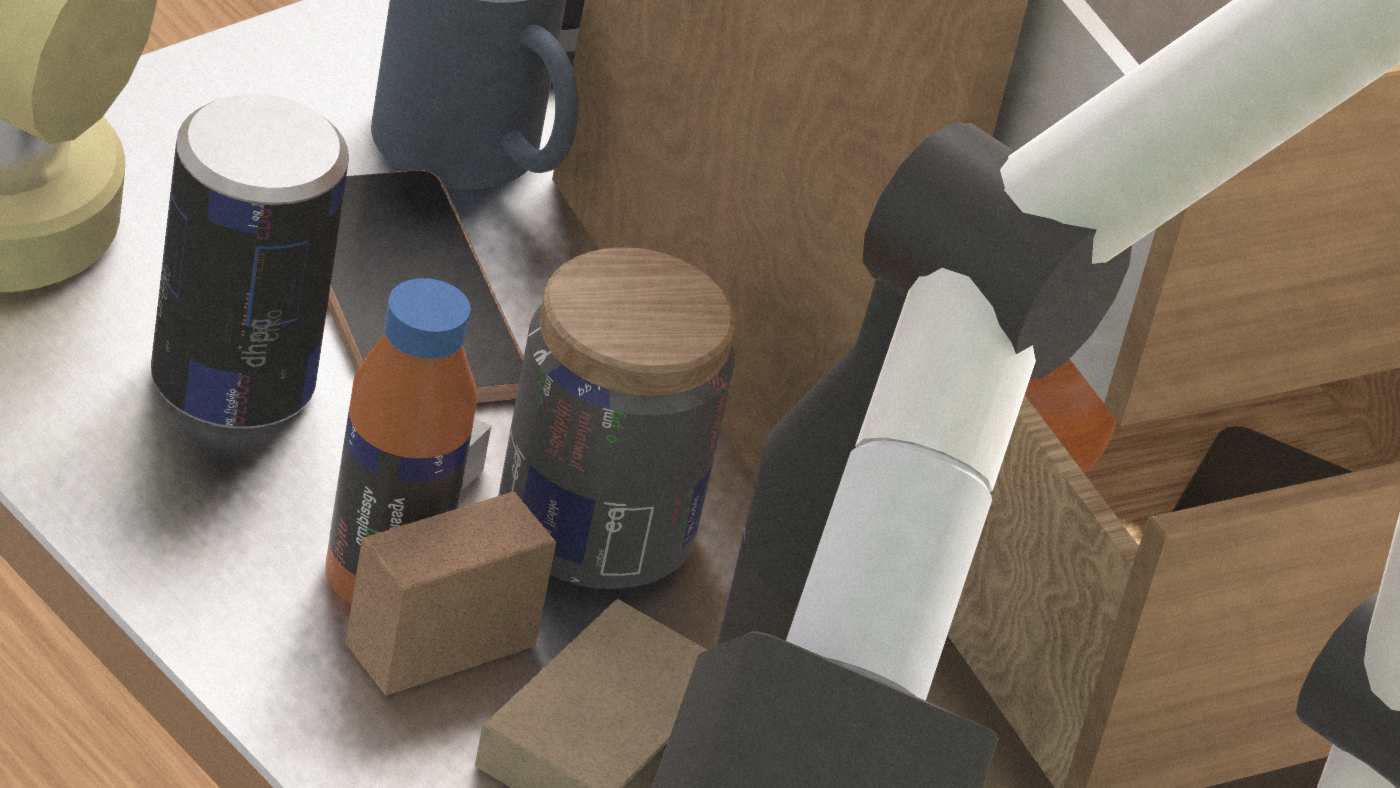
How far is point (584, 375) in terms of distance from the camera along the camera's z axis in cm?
165.1

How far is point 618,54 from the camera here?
1.827 m

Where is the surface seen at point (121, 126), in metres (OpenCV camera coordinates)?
(-0.245, -0.113, 1.886)

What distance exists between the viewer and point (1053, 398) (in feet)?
5.655

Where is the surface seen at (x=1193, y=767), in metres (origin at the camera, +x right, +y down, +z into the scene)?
(0.184, 0.139, 1.654)

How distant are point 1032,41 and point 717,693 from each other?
16.63 inches

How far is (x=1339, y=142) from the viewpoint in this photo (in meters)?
1.515

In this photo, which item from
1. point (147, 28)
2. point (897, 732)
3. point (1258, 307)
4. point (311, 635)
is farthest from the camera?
point (147, 28)

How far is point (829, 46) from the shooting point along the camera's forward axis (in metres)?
1.663

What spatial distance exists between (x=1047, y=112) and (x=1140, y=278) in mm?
76

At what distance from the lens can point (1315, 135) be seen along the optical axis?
150.7 centimetres

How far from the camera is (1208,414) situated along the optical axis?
1834 mm

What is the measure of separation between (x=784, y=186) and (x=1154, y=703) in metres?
0.255

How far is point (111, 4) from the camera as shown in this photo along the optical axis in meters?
1.741

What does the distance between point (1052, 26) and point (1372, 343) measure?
0.166 meters

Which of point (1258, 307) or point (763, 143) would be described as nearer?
point (1258, 307)

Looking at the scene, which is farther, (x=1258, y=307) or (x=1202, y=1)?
(x=1202, y=1)
